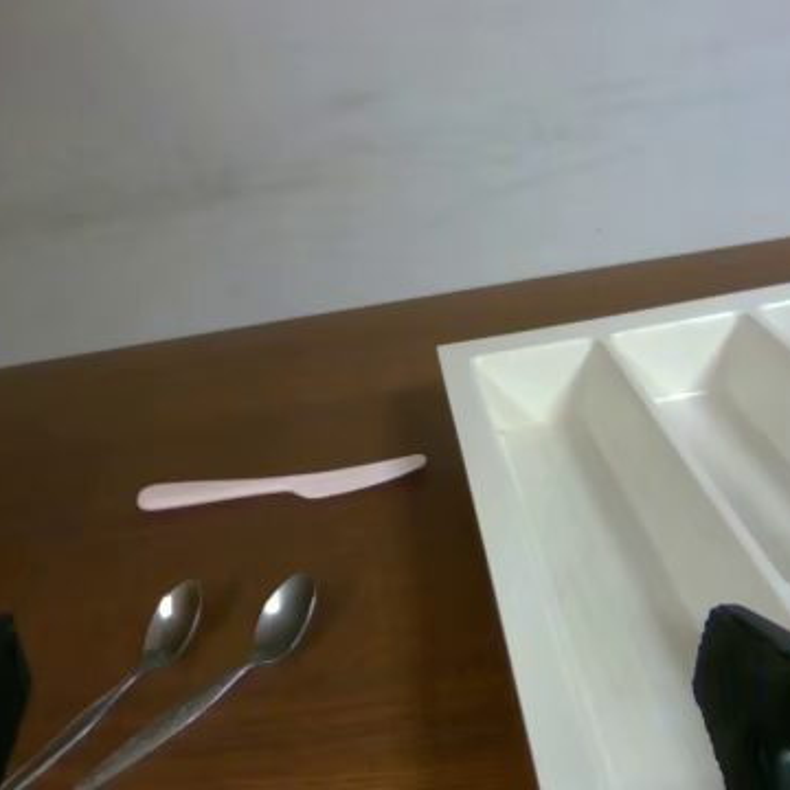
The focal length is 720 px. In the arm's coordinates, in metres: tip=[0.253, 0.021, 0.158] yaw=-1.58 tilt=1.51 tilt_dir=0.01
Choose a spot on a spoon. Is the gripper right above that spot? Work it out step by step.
Spoon: at (288, 606)
Going straight down, the gripper lands: below the picture
Gap right in the picture ≈ -0.063 m
Gap up in the picture ≈ 0.160 m
Picture right, in the arm's axes = (cos(yaw), sin(yaw)) = (cos(-1.58), sin(-1.58)) = (-0.009, -1.000)
Picture up, in the arm's axes = (-sin(yaw), cos(yaw)) = (1.000, -0.009)
Move = gap right × picture right + gap up × picture up = -0.063 × (-0.009, -1.000) + 0.160 × (1.000, -0.009) = (0.161, 0.062) m
New position = tip + move = (0.253, 0.021) + (0.161, 0.062) = (0.414, 0.083) m
Length of the move = √(0.161² + 0.062²) = 0.173 m
Lined up (within 0.02 m)? 0.173 ≥ 0.02, so no
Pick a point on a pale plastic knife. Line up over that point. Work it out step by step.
Pale plastic knife: at (167, 494)
Going straight down, the gripper lands: below the picture
Gap right in the picture ≈ -0.155 m
Gap up in the picture ≈ 0.280 m
Picture right, in the arm's axes = (cos(yaw), sin(yaw)) = (cos(-1.58), sin(-1.58)) = (-0.009, -1.000)
Picture up, in the arm's axes = (-sin(yaw), cos(yaw)) = (1.000, -0.009)
Move = gap right × picture right + gap up × picture up = -0.155 × (-0.009, -1.000) + 0.280 × (1.000, -0.009) = (0.281, 0.152) m
New position = tip + move = (0.253, 0.021) + (0.281, 0.152) = (0.534, 0.173) m
Length of the move = √(0.281² + 0.152²) = 0.319 m
Lined up already (within 0.02 m)? 0.319 ≥ 0.02, so no
